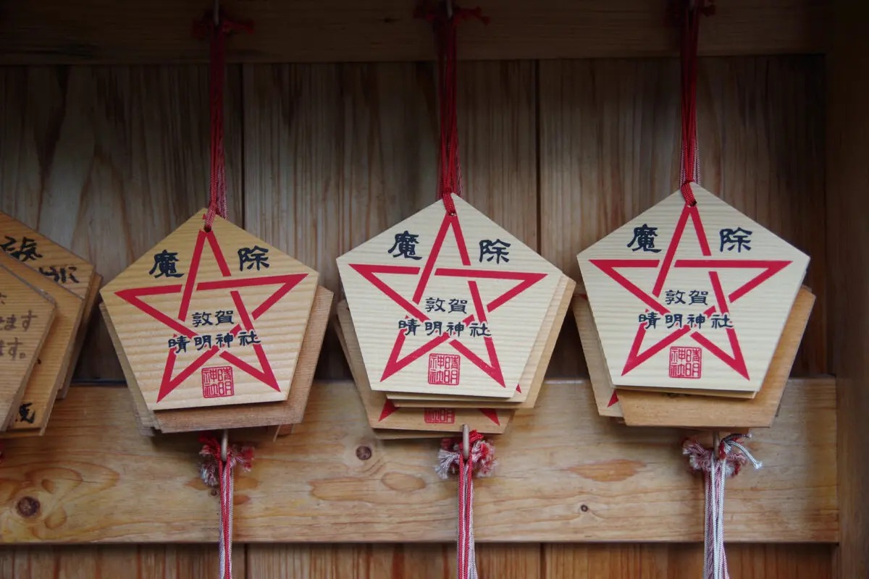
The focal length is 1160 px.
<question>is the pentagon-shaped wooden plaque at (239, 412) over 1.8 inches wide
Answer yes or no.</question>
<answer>yes</answer>
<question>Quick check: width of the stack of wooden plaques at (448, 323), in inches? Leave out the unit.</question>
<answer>3.9</answer>
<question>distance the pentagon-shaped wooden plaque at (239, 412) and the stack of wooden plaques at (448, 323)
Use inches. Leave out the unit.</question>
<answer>3.7</answer>
